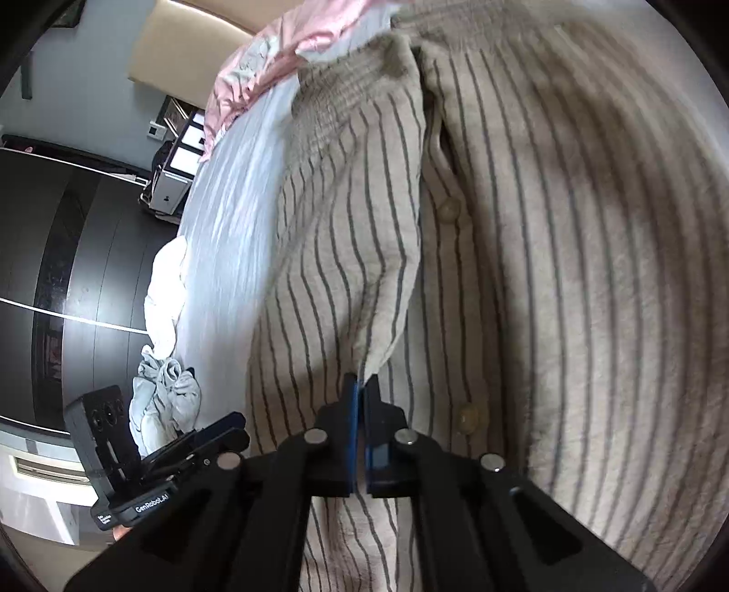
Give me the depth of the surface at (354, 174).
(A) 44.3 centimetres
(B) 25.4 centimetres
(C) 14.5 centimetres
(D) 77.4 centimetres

(C) 14.5 centimetres

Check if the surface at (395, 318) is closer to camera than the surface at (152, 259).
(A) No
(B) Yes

(B) Yes

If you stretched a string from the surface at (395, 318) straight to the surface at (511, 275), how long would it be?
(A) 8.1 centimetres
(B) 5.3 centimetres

(B) 5.3 centimetres

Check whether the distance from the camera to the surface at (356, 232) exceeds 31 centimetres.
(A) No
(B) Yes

(A) No

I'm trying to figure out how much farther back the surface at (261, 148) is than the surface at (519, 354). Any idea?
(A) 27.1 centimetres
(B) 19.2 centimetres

(A) 27.1 centimetres

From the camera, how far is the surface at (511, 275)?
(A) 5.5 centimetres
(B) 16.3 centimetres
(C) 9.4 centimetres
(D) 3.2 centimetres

(C) 9.4 centimetres

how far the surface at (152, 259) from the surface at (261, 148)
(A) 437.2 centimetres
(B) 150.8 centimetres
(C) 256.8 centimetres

(B) 150.8 centimetres

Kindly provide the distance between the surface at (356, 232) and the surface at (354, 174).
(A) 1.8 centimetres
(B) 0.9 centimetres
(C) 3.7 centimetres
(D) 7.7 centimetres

(C) 3.7 centimetres

